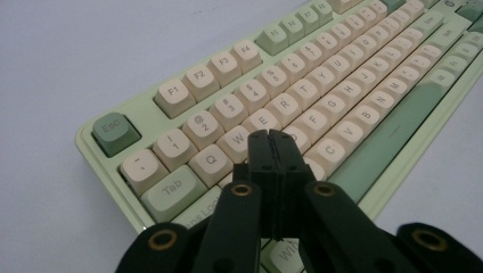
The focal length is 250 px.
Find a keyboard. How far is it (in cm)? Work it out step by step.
Pixel: (351, 76)
Edge pixels: (85, 124), (458, 102)
Size in the image = √((458 − 85)² + (124 − 102)²) = 374 px
Physical size ≈ 24.2 cm
Distance from the camera = focal length × physical size / size in the image = 250 × 24.2 / 374 = 16.2 cm
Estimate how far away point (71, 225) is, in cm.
13.5
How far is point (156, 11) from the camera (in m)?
0.247
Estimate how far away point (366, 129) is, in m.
0.145
